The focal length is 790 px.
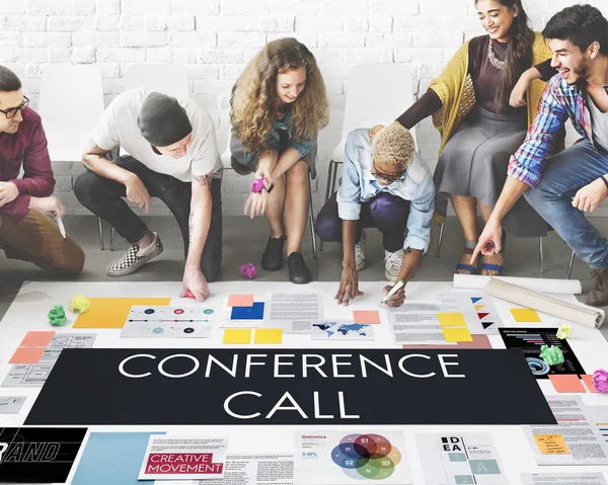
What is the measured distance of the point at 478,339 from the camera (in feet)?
11.4

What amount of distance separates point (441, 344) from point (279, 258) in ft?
3.43

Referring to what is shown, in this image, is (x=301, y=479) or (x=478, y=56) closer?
(x=301, y=479)

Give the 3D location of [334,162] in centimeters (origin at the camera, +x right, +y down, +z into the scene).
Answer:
(16, -41, 405)

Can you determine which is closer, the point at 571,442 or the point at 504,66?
the point at 571,442

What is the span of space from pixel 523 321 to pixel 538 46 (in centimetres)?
127

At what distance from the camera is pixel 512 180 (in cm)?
384

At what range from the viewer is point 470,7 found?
385cm

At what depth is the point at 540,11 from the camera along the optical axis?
3631 millimetres

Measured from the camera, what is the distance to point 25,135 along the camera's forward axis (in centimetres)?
370

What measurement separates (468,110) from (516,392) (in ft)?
4.68

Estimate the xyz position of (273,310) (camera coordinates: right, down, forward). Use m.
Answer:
(-0.14, 0.32, 3.69)

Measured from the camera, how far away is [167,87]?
3949mm

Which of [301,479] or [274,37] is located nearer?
[301,479]

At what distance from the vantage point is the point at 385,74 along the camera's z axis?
156 inches

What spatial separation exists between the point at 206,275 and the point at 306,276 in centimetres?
50

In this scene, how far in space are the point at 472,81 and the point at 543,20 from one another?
1.36 ft

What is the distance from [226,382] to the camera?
312cm

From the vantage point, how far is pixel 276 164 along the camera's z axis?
3.84 metres

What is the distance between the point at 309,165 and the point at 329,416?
1.44m

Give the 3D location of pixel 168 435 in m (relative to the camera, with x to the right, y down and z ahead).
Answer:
(-0.49, 0.69, 2.82)
